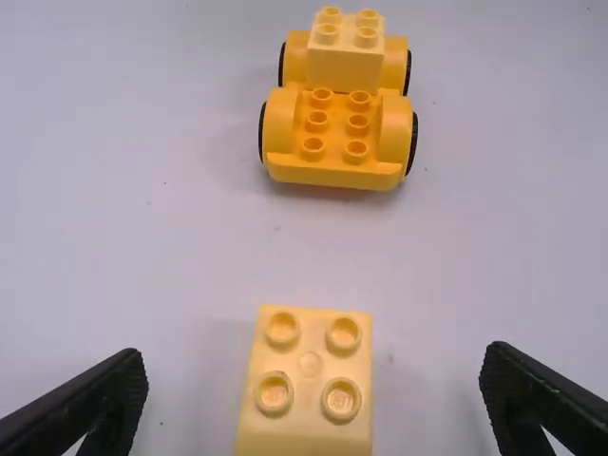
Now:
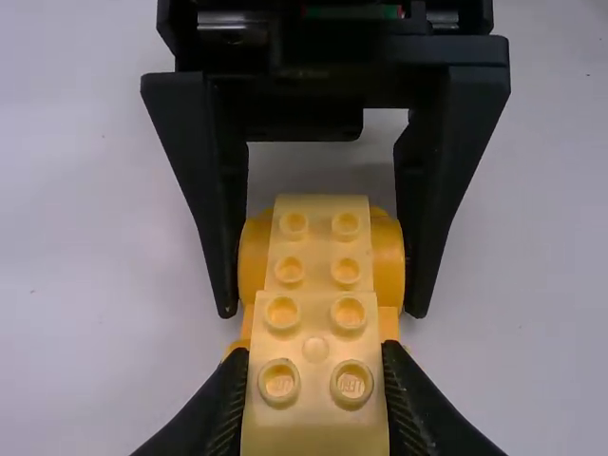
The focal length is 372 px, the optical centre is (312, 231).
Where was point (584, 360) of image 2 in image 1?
[548, 163]
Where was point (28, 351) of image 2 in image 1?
[125, 114]
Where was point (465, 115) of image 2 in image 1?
out of view
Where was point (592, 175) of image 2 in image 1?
[577, 68]
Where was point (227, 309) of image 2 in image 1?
on the gripper
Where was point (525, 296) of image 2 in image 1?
[510, 126]
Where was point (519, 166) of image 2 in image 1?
[518, 57]
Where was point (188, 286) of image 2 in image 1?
[249, 93]
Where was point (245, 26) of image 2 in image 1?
out of view
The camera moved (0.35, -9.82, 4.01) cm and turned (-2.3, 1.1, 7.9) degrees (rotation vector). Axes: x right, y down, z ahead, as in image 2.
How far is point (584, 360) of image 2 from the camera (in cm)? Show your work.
In image 1: (548, 163)
Lens distortion: small
Corrected for the turn = (548, 163) rotated by (2.3, -1.1, -7.9) degrees = (528, 117)
Shift in y = 117 − 360 = -243 px
Pixels from centre = 117 − 231 = -114 px
Depth = (focal length × move down − pixels from centre × move ahead) / shift = (372 × (-9.82) − (-114) × 4.01) / (-243) = (-3653.04 − (-457.14)) / (-243) = -3195.9 / (-243) = 13.2 cm
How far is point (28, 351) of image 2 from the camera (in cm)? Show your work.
In image 1: (125, 114)
Lens distortion: small
Corrected for the turn = (125, 114) rotated by (2.3, -1.1, -7.9) degrees = (98, 124)
Shift in y = 124 − 351 = -227 px
Pixels from centre = 124 − 231 = -107 px
Depth = (focal length × move down − pixels from centre × move ahead) / shift = (372 × (-9.82) − (-107) × 4.01) / (-227) = (-3653.04 − (-429.07)) / (-227) = -3223.97 / (-227) = 14.2 cm
